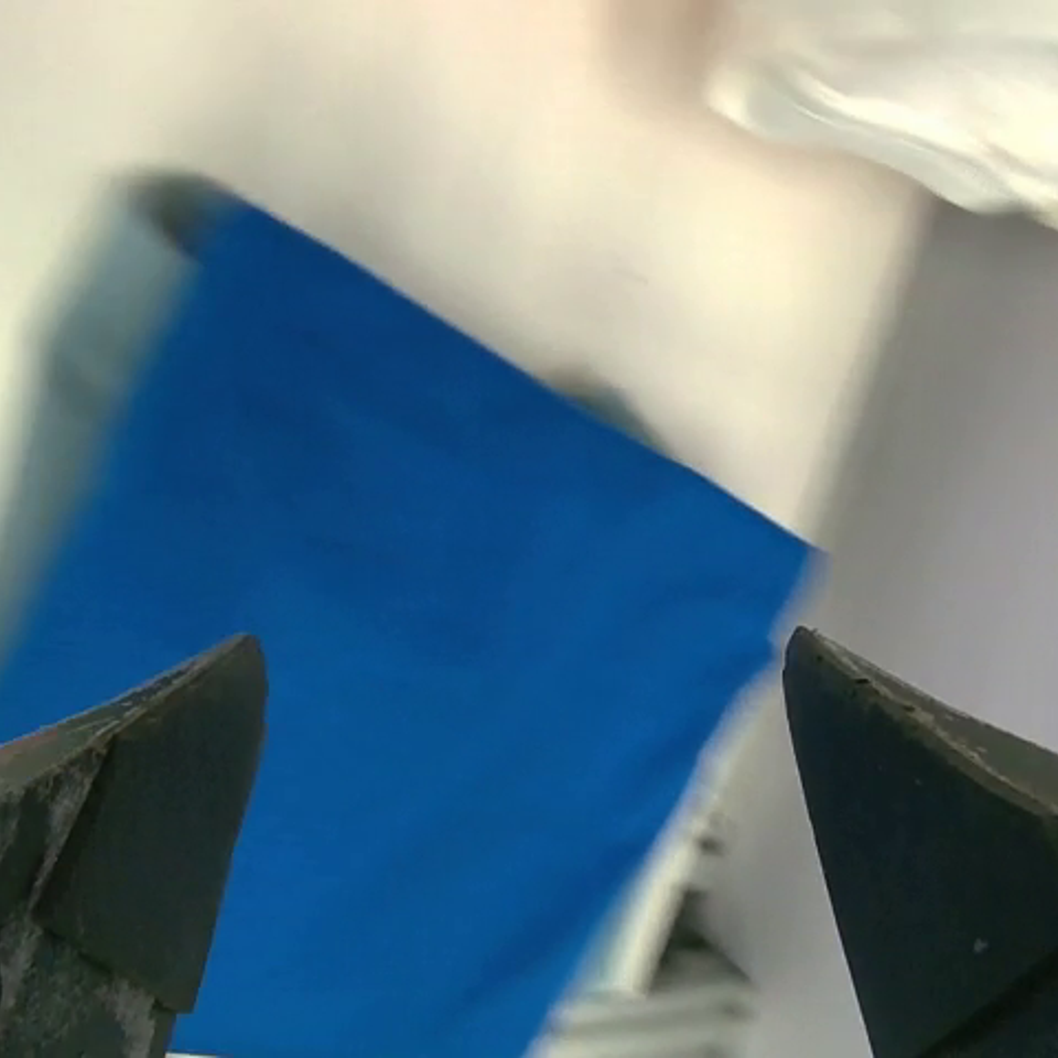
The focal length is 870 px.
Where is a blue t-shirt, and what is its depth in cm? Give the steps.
Location: (400, 664)
Edge pixels: (11, 506), (633, 875)
Span in the image = √((633 − 11)² + (875 − 506)²) = 723 px
True span ≈ 26.3 cm
Depth = focal length × true span ÷ span in the image = 870 × 26.3 ÷ 723 = 31.6 cm
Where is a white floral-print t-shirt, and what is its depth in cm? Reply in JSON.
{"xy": [992, 113], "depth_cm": 23.8}
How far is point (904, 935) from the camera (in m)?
0.103
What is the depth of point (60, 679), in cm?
25.0
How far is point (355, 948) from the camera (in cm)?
31.8
